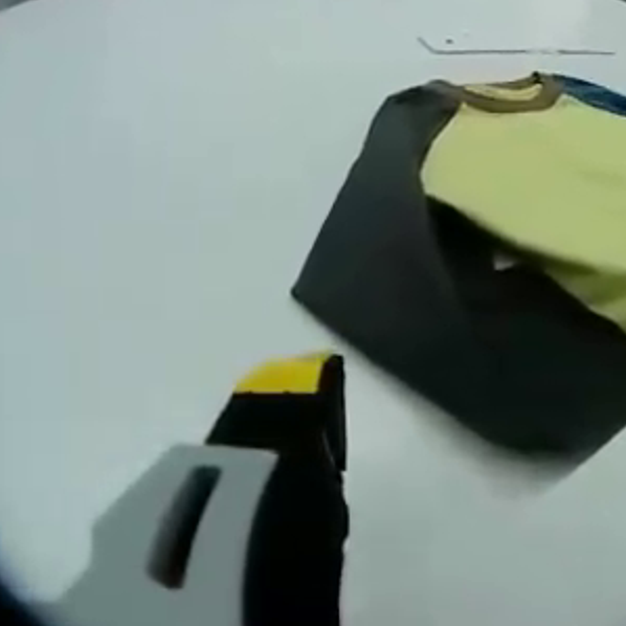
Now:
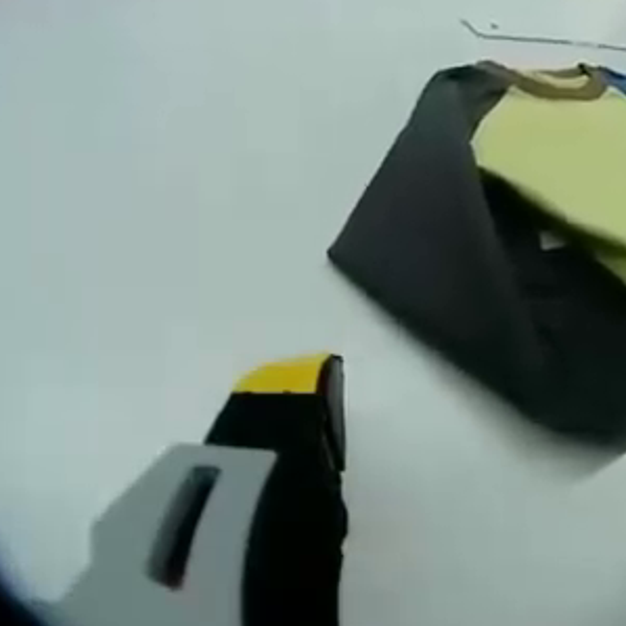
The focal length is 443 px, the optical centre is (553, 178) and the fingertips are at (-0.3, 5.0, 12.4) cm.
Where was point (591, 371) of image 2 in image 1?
[543, 386]
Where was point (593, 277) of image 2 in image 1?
[544, 292]
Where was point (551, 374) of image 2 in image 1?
[498, 391]
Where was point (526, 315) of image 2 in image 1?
[477, 336]
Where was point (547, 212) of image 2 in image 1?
[495, 235]
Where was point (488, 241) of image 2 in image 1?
[433, 265]
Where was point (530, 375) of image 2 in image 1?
[477, 394]
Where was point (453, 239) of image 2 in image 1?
[404, 267]
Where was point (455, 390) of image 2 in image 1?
[410, 411]
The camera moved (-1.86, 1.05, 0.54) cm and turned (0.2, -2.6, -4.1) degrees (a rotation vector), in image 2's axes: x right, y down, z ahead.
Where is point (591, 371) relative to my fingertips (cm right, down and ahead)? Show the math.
In image 1: (543, 386)
Lens distortion: too large to triangulate
Depth by eye: about 16.7 cm
Right of the camera: about 1.5 cm
Down from the camera: about 7.8 cm
Offset = (right, down, depth) - fingertips = (1.5, 7.8, 16.7) - (-0.3, 5.0, 12.4) = (1.8, 2.8, 4.3) cm
Is that point where the fingertips would close? no
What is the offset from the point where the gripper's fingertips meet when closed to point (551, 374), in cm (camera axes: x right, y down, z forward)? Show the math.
In image 1: (498, 391)
Lens distortion: too large to triangulate
Depth by eye: about 16.1 cm
Right of the camera: about -0.1 cm
Down from the camera: about 7.7 cm
Offset = (right, down, depth) - fingertips = (-0.1, 7.7, 16.1) - (-0.3, 5.0, 12.4) = (0.2, 2.7, 3.7) cm
Is that point where the fingertips would close? no
